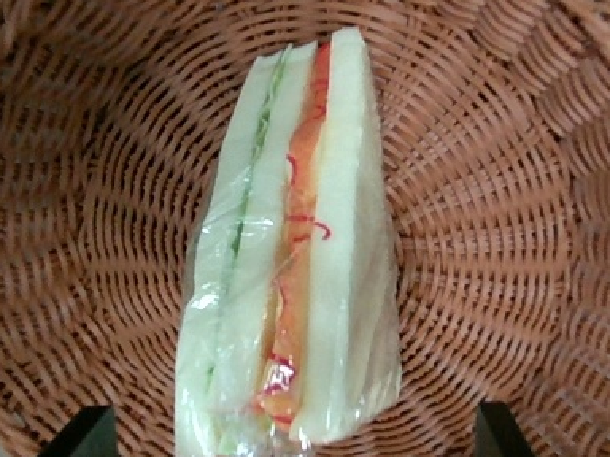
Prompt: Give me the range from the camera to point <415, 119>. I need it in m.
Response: approximately 0.244 metres

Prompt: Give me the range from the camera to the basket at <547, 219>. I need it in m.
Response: approximately 0.244 metres

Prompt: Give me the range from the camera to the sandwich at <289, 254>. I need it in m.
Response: approximately 0.182 metres

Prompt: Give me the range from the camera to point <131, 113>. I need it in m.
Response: approximately 0.271 metres

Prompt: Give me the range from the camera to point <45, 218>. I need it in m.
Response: approximately 0.279 metres

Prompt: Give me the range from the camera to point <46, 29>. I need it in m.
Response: approximately 0.235 metres

